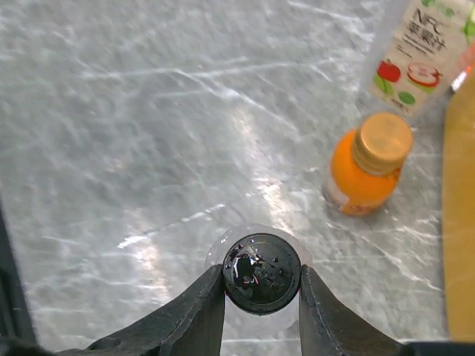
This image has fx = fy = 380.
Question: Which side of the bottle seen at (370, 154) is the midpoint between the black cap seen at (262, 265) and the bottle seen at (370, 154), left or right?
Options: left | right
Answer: left

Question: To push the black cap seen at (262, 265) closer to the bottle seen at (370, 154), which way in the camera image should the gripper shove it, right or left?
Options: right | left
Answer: right

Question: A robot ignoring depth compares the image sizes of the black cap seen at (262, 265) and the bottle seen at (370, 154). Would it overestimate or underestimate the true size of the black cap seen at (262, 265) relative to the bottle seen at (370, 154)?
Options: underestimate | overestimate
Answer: overestimate

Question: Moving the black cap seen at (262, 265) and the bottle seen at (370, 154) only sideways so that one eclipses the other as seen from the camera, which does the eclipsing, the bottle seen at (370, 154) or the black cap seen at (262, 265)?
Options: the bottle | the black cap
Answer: the black cap

